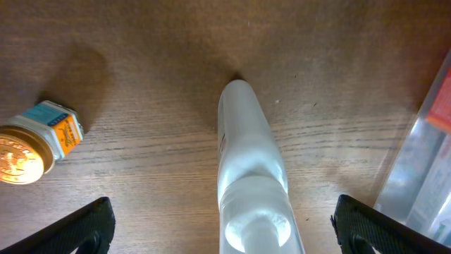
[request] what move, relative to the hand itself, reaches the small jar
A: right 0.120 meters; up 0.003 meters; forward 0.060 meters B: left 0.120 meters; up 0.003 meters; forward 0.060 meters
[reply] B: left 0.120 meters; up 0.003 meters; forward 0.060 meters
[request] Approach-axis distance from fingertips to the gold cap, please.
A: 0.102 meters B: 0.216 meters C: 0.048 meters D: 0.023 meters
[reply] C: 0.048 meters
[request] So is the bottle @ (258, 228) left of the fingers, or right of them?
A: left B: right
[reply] B: right
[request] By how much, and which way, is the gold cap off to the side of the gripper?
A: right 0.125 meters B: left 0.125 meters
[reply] B: left 0.125 meters
